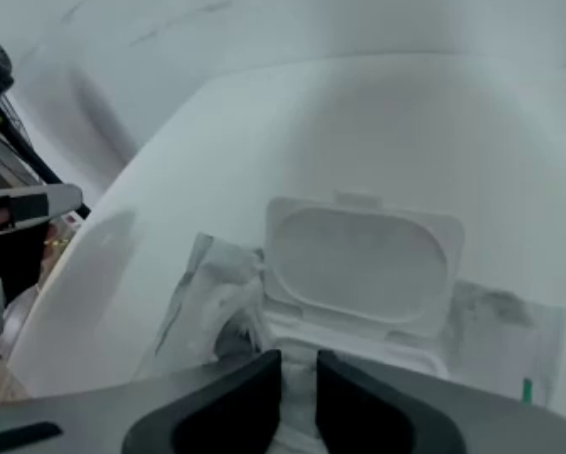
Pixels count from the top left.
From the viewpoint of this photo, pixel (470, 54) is 32 centimetres away.
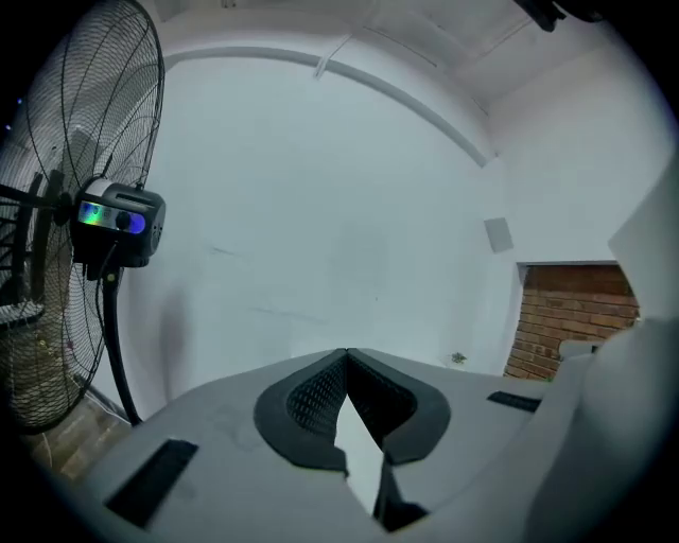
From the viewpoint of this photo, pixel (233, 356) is 41 centimetres away.
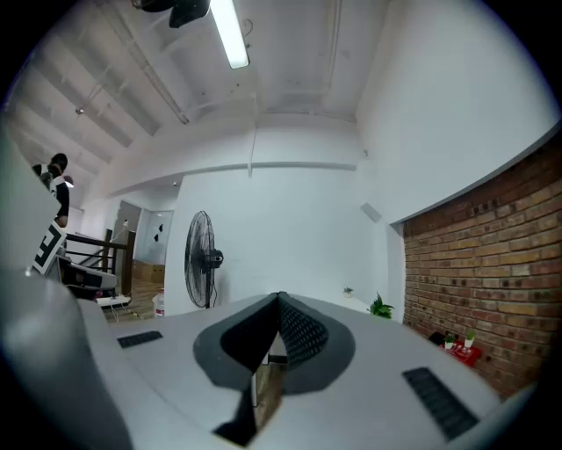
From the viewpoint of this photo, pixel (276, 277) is 115 centimetres away.
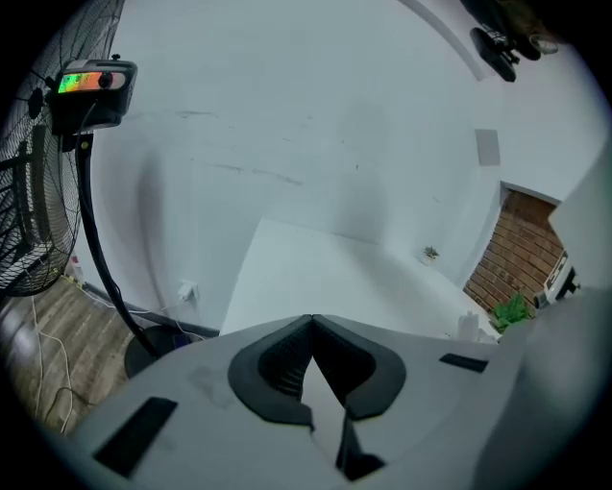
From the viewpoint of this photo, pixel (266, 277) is 21 centimetres away.
